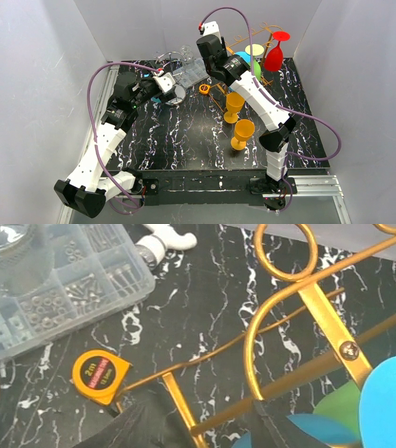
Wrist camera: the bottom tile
(1) What distance separates pixel (x=260, y=294) from pixel (x=134, y=351)? [centimeters] Leave out the unit.
Solution: 19.9
(2) Guess how far pixel (x=134, y=351) is from the lens. [centimeters] Leave out the unit.
Solution: 51.1
(3) How far from the camera would you say pixel (x=251, y=244) is? [centimeters] Leave out the unit.
Solution: 60.9
(4) From this vantage point, how far off is pixel (x=28, y=398)? [centimeters] Leave out the unit.
Solution: 46.2
(5) From where this photo was taken, how far away is pixel (x=68, y=419)? [centimeters] Leave out the unit.
Solution: 46.5
(6) Can you tell me which is farther away, pixel (x=28, y=329) or pixel (x=10, y=244)?
Solution: pixel (x=28, y=329)
(7) depth from camera for pixel (x=260, y=294)
[centimeters] Leave out the unit.
Solution: 58.5
